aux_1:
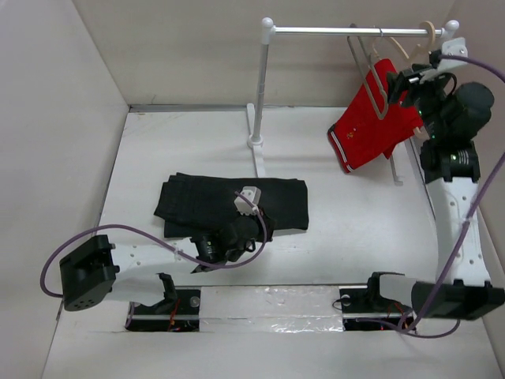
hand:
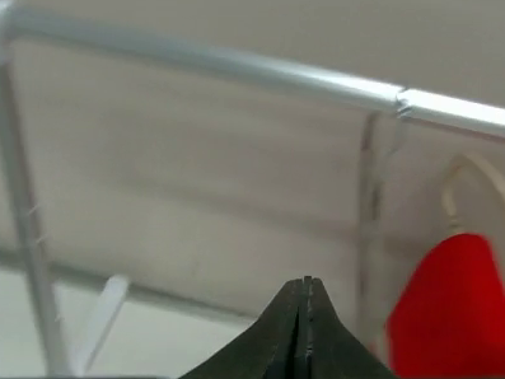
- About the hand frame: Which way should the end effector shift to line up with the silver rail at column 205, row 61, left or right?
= left
